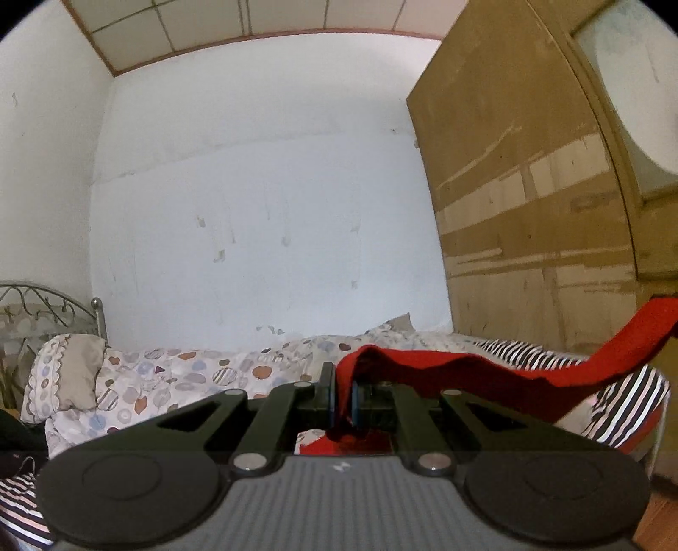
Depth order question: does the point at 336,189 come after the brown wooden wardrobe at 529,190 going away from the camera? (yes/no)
yes
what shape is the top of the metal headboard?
Curved, like an arch
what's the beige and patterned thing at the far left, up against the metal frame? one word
Pillow
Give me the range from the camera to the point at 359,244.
approx. 1.82 metres
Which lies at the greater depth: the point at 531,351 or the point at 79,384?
the point at 531,351
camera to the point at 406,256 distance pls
approx. 1.85 metres
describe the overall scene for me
It's a bedroom seen from behind a dark gripper, with a bed against a scuffed white wall and a large brown wooden piece on the right. A length of red fabric runs from the gripper jaws out to the right edge. Black and white striped fabric shows at both sides of the bed area.
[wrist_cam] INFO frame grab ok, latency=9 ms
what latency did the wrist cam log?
9 ms
